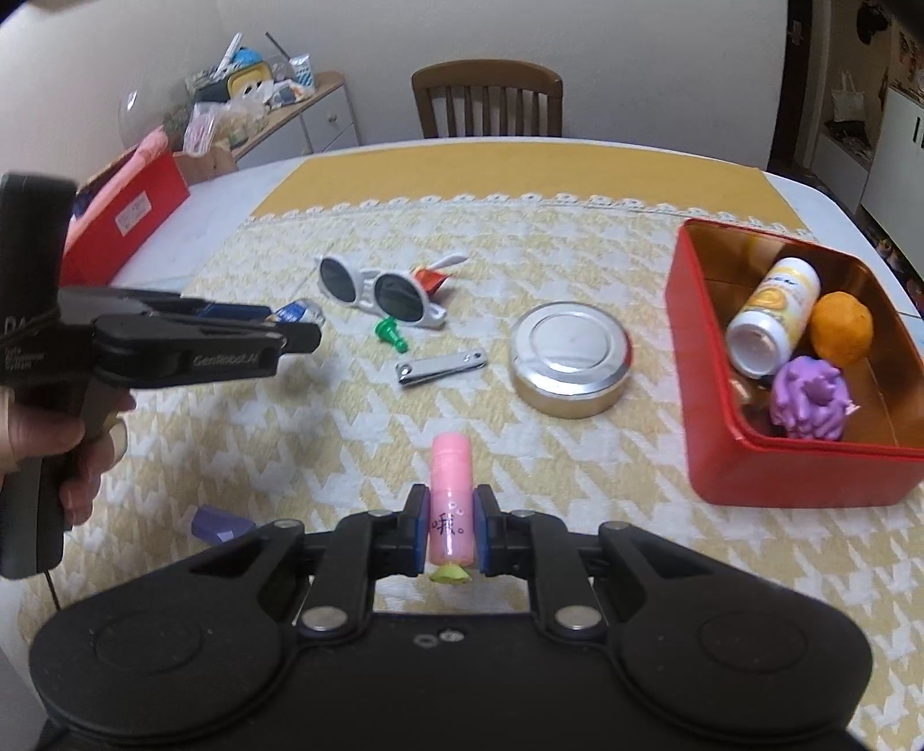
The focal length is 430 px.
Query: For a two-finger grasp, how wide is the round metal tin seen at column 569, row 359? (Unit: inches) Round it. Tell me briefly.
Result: It measures about 3 inches.
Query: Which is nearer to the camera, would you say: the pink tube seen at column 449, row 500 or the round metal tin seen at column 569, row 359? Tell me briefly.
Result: I'd say the pink tube.
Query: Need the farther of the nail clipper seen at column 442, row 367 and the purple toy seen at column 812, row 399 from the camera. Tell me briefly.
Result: The farther one is the nail clipper.
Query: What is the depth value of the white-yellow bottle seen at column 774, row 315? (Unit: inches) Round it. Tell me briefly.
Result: The camera is 8 inches from the white-yellow bottle seen at column 774, row 315.
